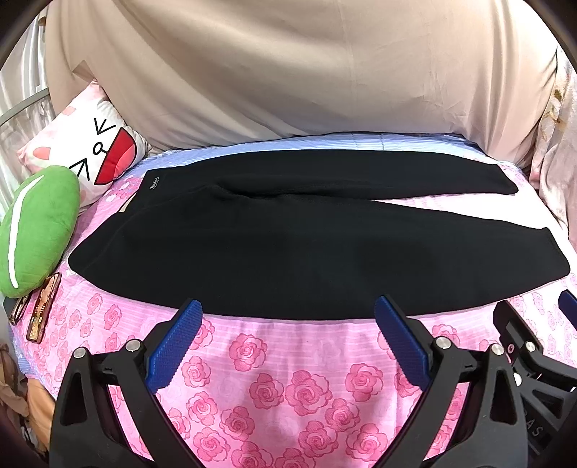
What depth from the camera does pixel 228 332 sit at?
20.0cm

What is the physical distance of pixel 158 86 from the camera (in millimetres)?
393

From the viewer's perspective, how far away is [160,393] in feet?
0.48

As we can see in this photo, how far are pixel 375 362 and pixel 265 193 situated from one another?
0.28 metres

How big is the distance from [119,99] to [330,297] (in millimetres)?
749

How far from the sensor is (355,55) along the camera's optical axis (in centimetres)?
29.8

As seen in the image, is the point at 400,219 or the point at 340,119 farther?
the point at 340,119

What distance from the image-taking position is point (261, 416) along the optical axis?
5.41 inches

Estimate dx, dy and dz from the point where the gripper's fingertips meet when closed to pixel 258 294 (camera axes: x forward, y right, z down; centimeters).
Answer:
(9.6, -3.0, 2.8)

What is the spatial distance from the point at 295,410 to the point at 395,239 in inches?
8.73

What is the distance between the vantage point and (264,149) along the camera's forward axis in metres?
0.51

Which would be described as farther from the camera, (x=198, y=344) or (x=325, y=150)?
(x=325, y=150)

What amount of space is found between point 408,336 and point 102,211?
24.71 inches

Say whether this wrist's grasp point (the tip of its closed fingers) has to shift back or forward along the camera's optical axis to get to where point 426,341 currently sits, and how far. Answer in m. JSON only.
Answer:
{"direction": "back", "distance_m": 0.063}

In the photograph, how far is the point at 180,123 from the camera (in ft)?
1.62

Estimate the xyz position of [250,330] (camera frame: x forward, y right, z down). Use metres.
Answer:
(0.200, -0.036, 0.094)

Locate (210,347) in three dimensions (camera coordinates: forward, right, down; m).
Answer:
(0.188, -0.075, 0.110)

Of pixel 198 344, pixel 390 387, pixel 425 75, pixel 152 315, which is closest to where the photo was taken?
pixel 390 387

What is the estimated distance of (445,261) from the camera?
21.9cm

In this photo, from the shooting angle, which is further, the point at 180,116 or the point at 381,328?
the point at 180,116

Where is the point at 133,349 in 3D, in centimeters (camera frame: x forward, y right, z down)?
(6.1, -5.9, 4.4)

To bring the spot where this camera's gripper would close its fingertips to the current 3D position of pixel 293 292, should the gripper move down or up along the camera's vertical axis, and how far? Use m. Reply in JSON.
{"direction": "down", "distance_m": 0.025}

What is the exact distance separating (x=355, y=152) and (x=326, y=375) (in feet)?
1.32

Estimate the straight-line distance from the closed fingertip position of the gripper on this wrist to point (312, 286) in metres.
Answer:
0.10

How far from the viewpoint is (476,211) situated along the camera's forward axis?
282mm

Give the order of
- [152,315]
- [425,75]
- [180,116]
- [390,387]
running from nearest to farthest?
[390,387]
[152,315]
[425,75]
[180,116]

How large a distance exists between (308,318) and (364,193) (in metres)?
0.21
